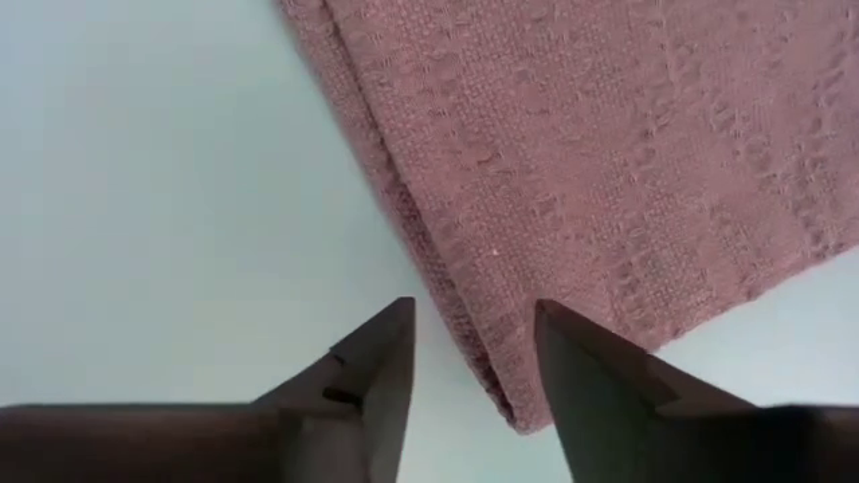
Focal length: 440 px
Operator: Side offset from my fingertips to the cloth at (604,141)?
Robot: 4.6 cm right
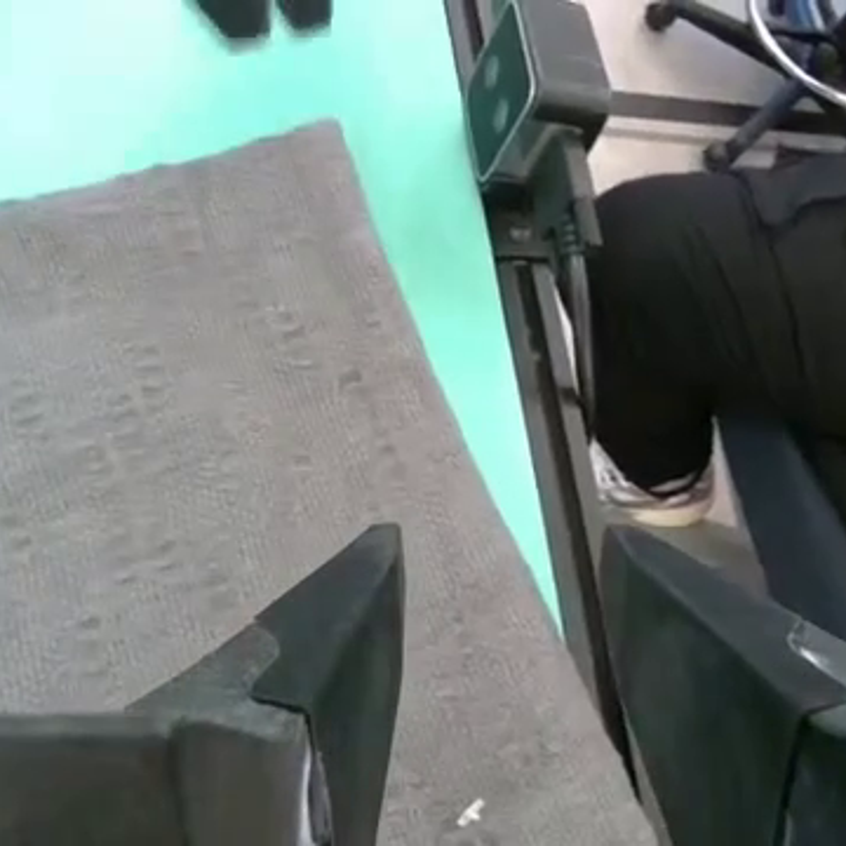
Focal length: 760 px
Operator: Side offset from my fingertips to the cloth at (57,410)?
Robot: 10.8 cm left
